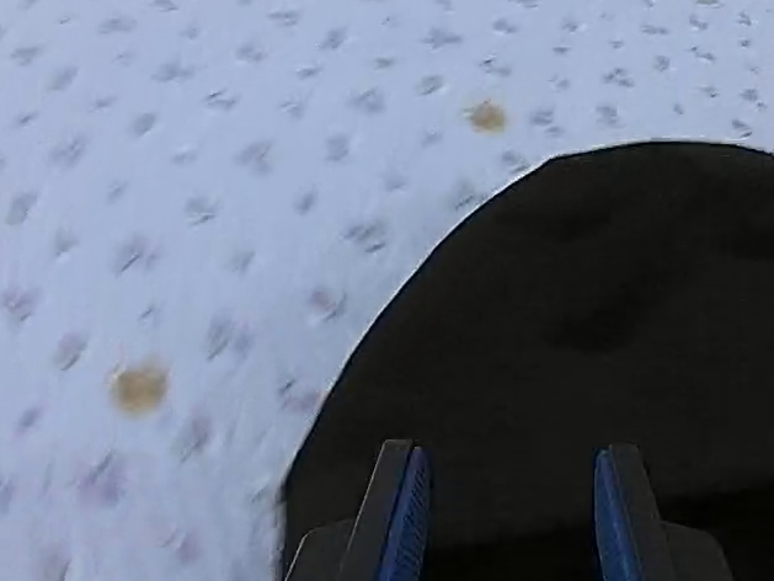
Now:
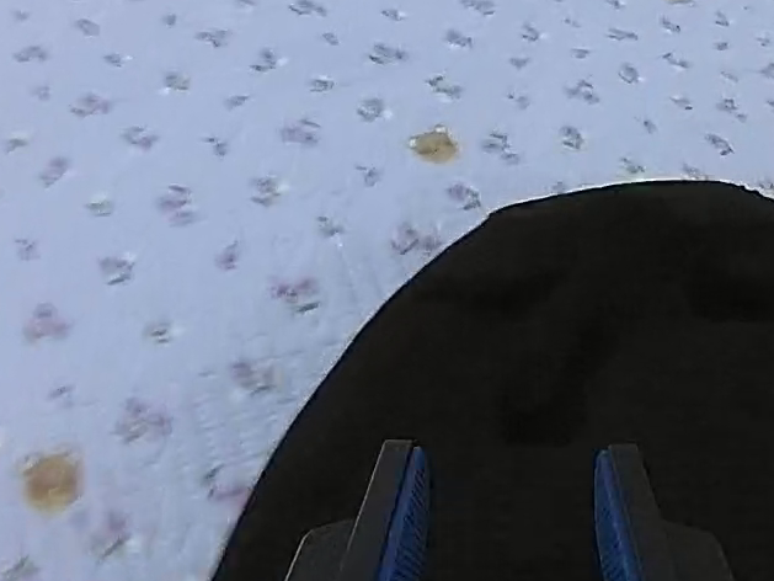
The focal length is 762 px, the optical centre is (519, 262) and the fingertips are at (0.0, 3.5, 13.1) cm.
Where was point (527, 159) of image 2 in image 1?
[569, 132]
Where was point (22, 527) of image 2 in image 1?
[108, 429]
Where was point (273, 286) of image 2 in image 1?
[344, 228]
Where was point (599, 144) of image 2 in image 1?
[634, 123]
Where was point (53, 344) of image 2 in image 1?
[141, 271]
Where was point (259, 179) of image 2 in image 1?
[329, 139]
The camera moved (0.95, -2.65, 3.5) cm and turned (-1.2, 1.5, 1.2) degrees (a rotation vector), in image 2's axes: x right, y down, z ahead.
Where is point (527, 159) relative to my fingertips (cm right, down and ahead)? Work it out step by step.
In image 1: (569, 132)
Lens distortion: small
Corrected for the turn = (569, 132) rotated by (1.2, -1.5, -1.2) degrees = (546, 115)
Disparity in y = 115 - 159 = -44 px
Pixels from centre = 115 - 262 = -147 px
Depth = (focal length × move down - pixels from centre × move ahead) / disparity = (762 × (-2.65) - (-147) × 3.5) / (-44) = (-2019.3 - (-514.5)) / (-44) = -1504.8 / (-44) = 34.2 cm
Right of the camera = (x - centre x) × depth / focal length = (527 - 519) × 34.2 / 762 = 0.4 cm
Down from the camera = (y - centre y) × depth / focal length = (159 - 262) × 34.2 / 762 = -4.6 cm
Offset = (right, down, depth) - fingertips = (0.4, -4.6, 34.2) - (0.0, 3.5, 13.1) = (0.4, -8.1, 21.1) cm
Between the fingers? no
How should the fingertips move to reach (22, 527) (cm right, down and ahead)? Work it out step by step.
In image 1: (108, 429)
Lens distortion: too large to triangulate
Depth by eye ≈ 18.6 cm
Right of the camera ≈ -15.2 cm
Down from the camera ≈ 8.1 cm
Offset = (right, down, depth) - fingertips = (-15.2, 8.1, 18.6) - (0.0, 3.5, 13.1) = (-15.2, 4.6, 5.5) cm
Between the fingers? no
